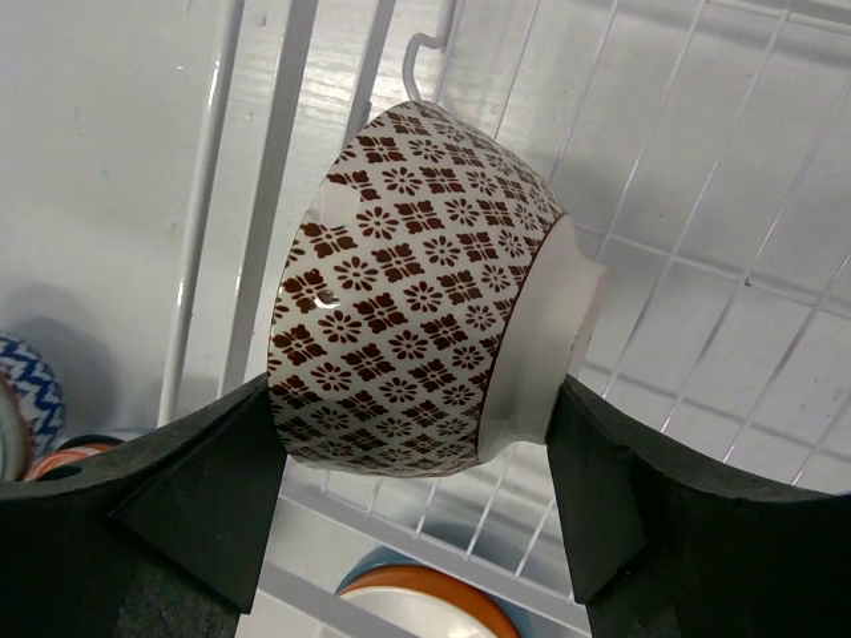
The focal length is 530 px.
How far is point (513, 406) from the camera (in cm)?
12.9
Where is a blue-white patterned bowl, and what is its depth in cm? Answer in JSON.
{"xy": [31, 378], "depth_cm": 31.5}
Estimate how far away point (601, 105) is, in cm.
22.8
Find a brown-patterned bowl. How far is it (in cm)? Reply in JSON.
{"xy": [439, 302], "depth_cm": 11.2}
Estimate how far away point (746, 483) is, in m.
0.072
